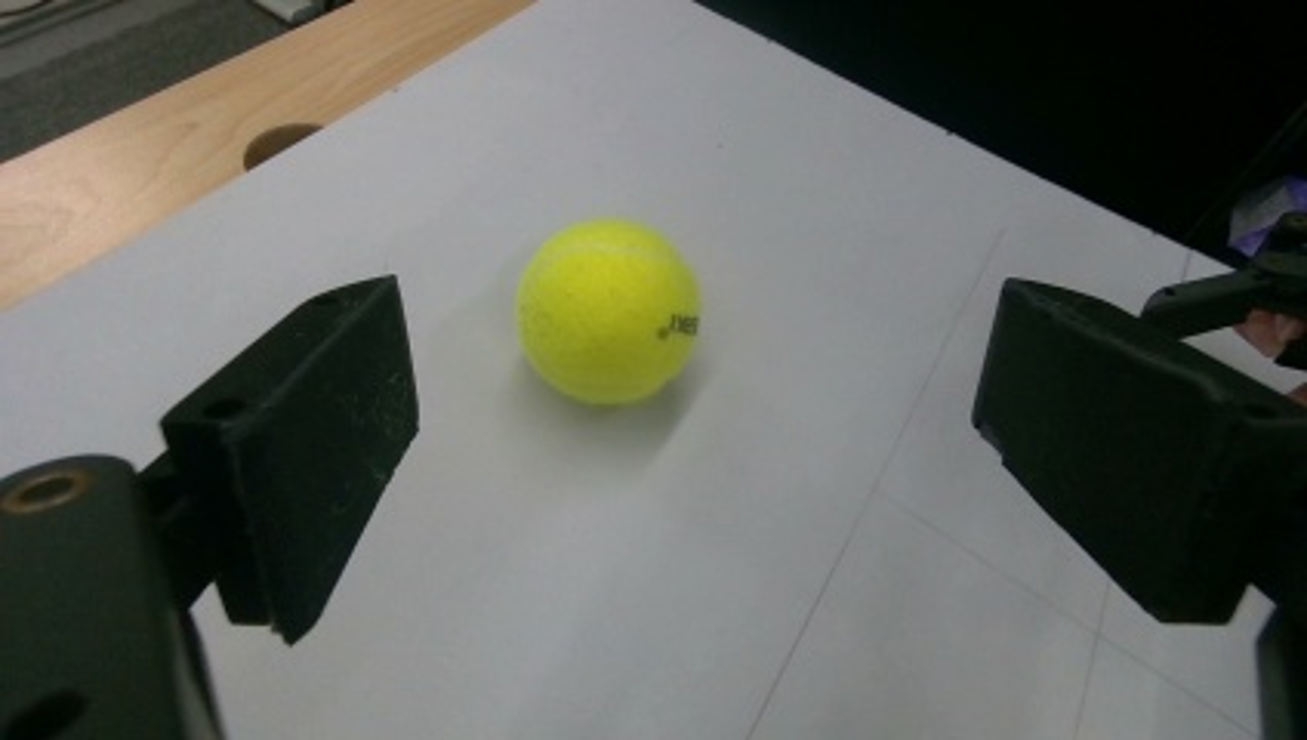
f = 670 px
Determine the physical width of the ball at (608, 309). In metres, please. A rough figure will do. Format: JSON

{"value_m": 0.06}

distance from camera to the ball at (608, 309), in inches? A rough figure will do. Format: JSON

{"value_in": 8}

